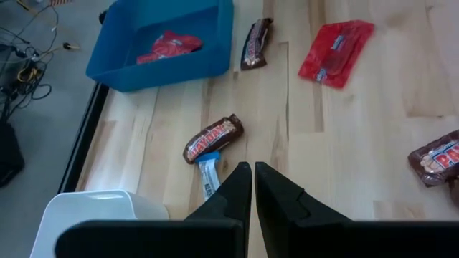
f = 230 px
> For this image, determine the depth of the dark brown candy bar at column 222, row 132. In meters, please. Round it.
I'd say 0.31 m.
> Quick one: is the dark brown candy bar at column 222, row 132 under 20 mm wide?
nope
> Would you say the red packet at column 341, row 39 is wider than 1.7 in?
yep
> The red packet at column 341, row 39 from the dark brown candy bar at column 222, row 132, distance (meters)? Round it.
0.21 m or so.
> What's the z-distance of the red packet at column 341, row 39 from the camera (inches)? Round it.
Maybe 12 in.
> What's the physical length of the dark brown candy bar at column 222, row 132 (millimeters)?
Probably 92 mm.
